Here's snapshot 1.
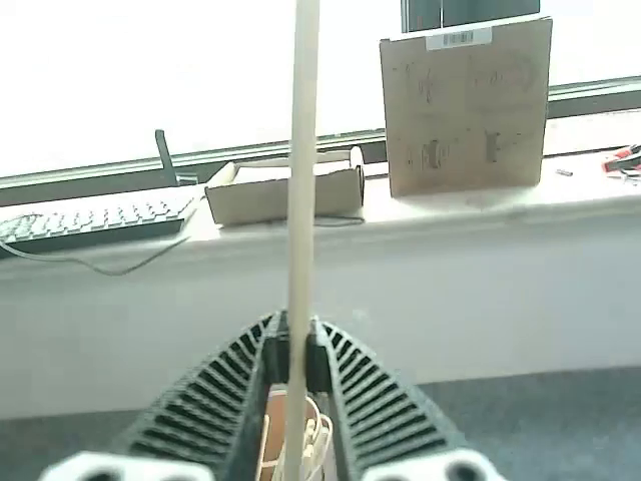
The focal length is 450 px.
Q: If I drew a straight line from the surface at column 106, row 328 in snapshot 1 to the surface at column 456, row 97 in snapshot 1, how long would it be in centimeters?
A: 51.0 cm.
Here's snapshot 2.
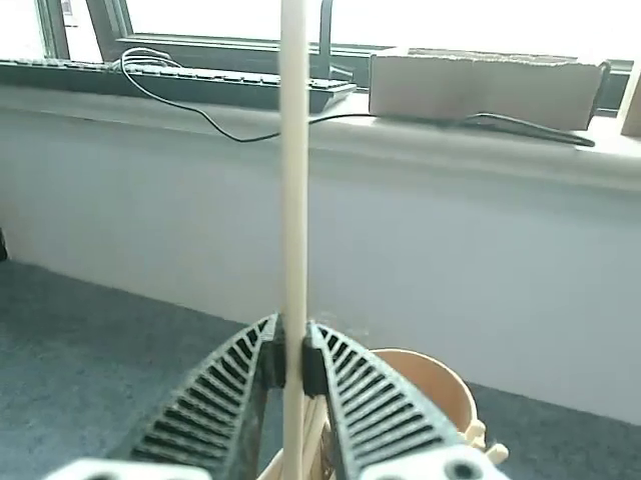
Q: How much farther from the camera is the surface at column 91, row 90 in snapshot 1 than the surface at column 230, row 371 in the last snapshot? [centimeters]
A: 79.2 cm.
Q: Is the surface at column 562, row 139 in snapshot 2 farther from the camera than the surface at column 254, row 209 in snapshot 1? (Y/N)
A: N.
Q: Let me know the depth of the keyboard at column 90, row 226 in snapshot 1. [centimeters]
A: 58.8 cm.
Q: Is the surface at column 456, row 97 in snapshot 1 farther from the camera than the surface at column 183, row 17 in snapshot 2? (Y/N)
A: N.
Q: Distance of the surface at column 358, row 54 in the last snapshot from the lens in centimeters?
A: 76.0 cm.
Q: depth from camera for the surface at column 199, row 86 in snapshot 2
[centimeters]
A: 51.0 cm.
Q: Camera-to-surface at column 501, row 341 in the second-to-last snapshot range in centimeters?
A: 58.0 cm.
